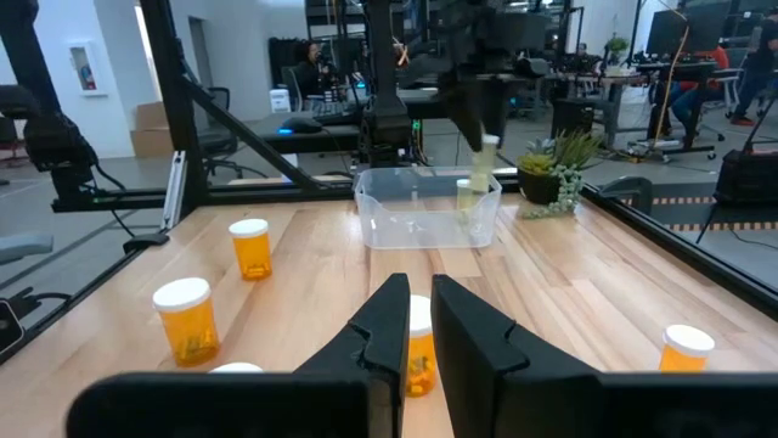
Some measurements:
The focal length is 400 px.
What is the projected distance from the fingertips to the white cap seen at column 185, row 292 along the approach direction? 196 mm
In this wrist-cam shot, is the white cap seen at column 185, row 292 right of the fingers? no
